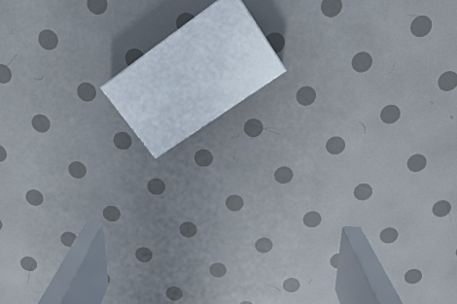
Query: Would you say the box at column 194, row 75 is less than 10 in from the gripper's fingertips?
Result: yes
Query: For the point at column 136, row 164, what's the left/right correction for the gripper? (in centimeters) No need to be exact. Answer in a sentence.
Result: The left/right gap between the gripper fingers and the point at column 136, row 164 measures 5 cm left.
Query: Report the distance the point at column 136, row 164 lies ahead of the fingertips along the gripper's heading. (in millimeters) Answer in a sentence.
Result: The forward offset of the point at column 136, row 164 from the gripper's fingertips along the gripper's axis is 134 mm.
